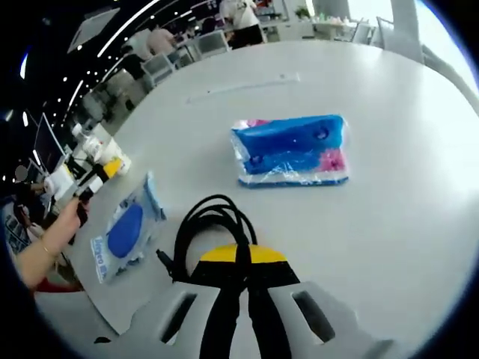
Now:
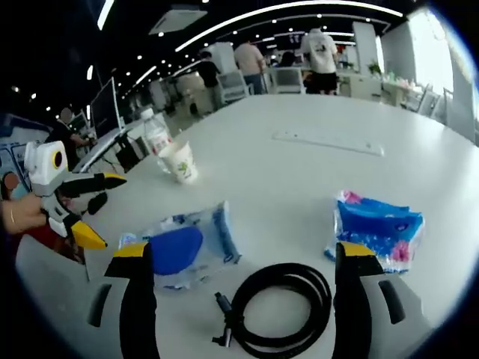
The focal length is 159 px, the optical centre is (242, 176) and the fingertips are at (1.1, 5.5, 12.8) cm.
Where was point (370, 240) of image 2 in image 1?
[286, 156]
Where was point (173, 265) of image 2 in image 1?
[127, 244]
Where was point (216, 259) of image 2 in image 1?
[151, 222]
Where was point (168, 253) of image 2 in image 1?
[122, 236]
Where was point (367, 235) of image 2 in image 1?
[281, 153]
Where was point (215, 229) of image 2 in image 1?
[147, 198]
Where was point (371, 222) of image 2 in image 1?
[280, 138]
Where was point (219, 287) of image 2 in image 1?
[161, 245]
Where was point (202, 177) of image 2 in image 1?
[135, 162]
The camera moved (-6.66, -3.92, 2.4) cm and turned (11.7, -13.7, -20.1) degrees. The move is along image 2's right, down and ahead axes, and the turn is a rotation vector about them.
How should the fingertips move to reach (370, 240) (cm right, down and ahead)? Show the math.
In image 1: (286, 156)
Lens distortion: too large to triangulate
Depth ≈ 13.6 cm
Right of the camera ≈ 15.8 cm
Down from the camera ≈ 7.9 cm
Offset = (right, down, depth) − fingertips = (15.8, 7.9, 13.6) − (1.1, 5.5, 12.8) = (14.7, 2.4, 0.8) cm
Between the fingers? no
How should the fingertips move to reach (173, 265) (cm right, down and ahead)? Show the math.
In image 1: (127, 244)
Lens distortion: too large to triangulate
Depth ≈ 17.3 cm
Right of the camera ≈ -9.3 cm
Down from the camera ≈ 12.0 cm
Offset = (right, down, depth) − fingertips = (-9.3, 12.0, 17.3) − (1.1, 5.5, 12.8) = (-10.4, 6.5, 4.5) cm
Between the fingers? no
